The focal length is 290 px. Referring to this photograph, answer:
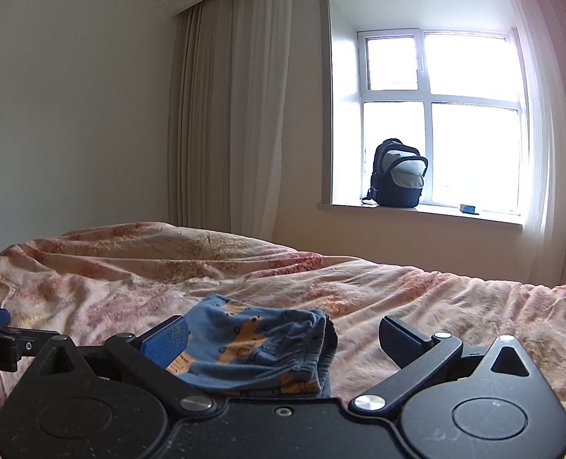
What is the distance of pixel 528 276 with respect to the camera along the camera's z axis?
120.2 centimetres

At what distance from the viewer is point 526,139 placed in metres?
1.558

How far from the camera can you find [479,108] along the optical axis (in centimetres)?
187.7

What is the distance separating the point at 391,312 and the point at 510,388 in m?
0.413

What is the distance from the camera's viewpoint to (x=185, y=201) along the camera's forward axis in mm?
2304

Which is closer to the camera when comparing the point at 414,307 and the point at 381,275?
the point at 414,307

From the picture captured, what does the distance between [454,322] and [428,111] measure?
7.379ft

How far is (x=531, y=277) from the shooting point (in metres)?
1.185

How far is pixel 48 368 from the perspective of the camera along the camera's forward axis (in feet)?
0.189

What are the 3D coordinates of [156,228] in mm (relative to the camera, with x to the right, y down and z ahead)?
(-347, -7, 763)

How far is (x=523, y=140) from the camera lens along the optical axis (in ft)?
5.370

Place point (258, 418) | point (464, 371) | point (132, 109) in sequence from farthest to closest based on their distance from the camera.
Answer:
point (132, 109), point (464, 371), point (258, 418)

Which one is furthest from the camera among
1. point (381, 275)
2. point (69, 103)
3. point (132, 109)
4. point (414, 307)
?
point (132, 109)

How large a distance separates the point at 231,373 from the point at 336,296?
26.2 cm

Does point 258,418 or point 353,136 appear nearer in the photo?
point 258,418

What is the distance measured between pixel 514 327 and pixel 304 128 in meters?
1.750

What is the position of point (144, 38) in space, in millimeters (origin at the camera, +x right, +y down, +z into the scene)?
(-1159, -1638, 1917)

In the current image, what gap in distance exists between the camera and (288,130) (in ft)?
6.265

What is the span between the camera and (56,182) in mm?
1535

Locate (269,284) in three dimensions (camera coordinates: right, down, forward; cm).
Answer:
(-2.4, 10.0, 53.9)

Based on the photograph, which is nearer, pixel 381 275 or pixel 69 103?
pixel 381 275

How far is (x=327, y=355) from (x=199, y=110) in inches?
88.20

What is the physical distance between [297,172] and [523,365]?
6.303 ft
